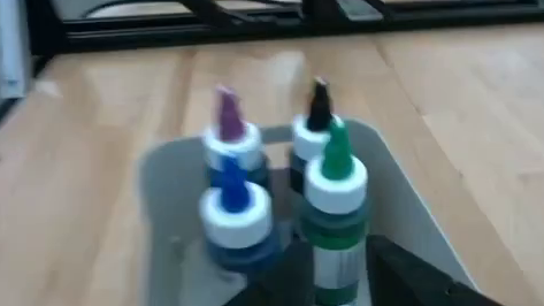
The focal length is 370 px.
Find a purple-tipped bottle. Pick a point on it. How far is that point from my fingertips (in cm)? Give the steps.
Where the fingertips would meet: at (340, 247), depth ~ 10.9 cm
Purple-tipped bottle: at (231, 137), depth ~ 18.3 cm
Forward = object depth - fingertip depth = 18.3 - 10.9 = 7.4 cm
Right of the fingertips ~ -4.6 cm
Down from the fingertips ~ -4.1 cm
Distance = sqrt(forward**2 + right**2 + down**2) = sqrt(7.4**2 + (-4.6)**2 + (-4.1)**2) = 9.6 cm
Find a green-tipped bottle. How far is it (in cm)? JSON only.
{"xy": [336, 224], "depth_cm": 17.1}
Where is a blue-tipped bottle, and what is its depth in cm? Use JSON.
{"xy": [236, 216], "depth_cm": 15.2}
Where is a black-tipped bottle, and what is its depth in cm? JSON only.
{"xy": [318, 122], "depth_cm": 18.5}
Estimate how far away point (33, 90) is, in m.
0.416
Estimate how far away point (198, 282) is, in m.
0.235
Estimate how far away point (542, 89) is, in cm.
41.1
